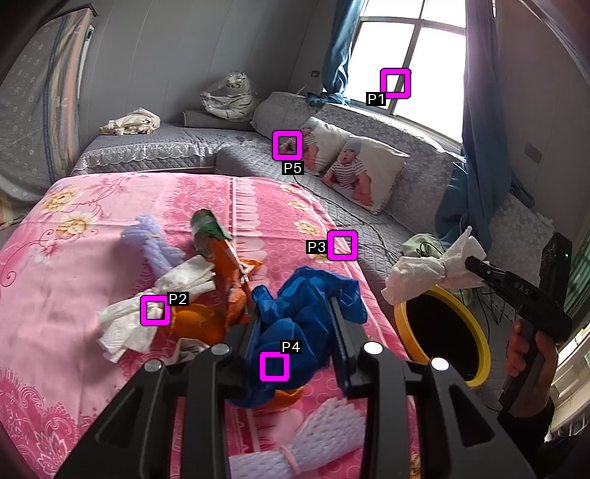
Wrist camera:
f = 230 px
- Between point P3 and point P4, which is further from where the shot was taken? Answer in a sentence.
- Between point P4 and point P3, the object deeper in the scene is point P3.
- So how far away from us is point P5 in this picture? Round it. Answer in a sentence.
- The depth of point P5 is 136 centimeters.
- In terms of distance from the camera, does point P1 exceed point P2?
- Yes.
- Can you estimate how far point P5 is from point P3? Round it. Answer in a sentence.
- Point P5 lies at a distance from point P3 of about 111 centimeters.
